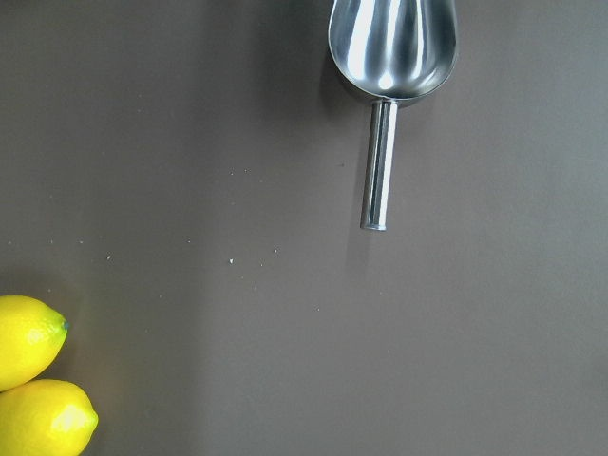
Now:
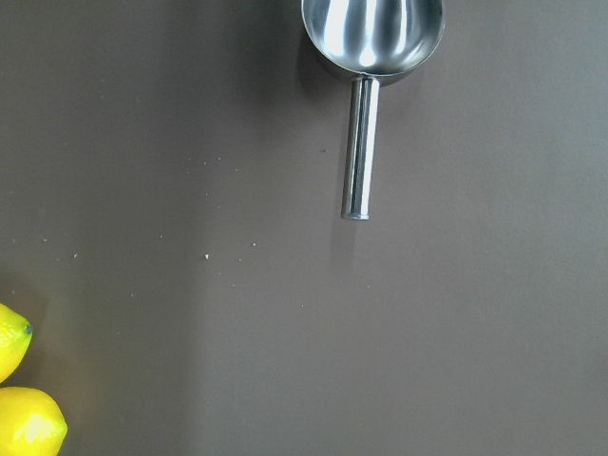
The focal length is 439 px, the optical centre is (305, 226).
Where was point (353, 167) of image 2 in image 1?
[372, 182]
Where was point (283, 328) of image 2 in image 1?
[300, 329]
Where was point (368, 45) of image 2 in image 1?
[386, 69]
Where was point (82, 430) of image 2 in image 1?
[110, 422]
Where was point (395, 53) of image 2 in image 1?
[412, 78]
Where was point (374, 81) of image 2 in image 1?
[393, 104]
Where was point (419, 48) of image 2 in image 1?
[434, 75]
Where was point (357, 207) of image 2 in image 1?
[375, 219]
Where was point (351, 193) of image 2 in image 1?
[369, 206]
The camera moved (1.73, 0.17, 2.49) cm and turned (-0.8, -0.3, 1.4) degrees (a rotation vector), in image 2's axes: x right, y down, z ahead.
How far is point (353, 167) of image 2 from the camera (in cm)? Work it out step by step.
Match in image 1: (372, 182)
Lens distortion: small
Without the rotation = (372, 182) rotated by (0.8, 0.3, -1.4) degrees = (373, 174)
Disparity in x = 373 − 353 = 20 px
Pixels from centre = 373 − 305 = 68 px
Depth = (focal length × move right − pixels from centre × move ahead) / disparity = (439 × 1.73 − 68 × 2.49) / 20 = (759.47 − 169.32) / 20 = 590.15 / 20 = 29.5 cm
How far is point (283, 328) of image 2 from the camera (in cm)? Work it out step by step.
Match in image 1: (300, 329)
Lens distortion: small
Without the rotation = (300, 329) rotated by (0.8, 0.3, -1.4) degrees = (305, 323)
Disparity in x = 305 − 283 = 22 px
Pixels from centre = 305 − 305 = 0 px
Depth = (focal length × move right − pixels from centre × move ahead) / disparity = (439 × 1.73 − 0 × 2.49) / 22 = (759.47 − 0) / 22 = 759.47 / 22 = 34.5 cm
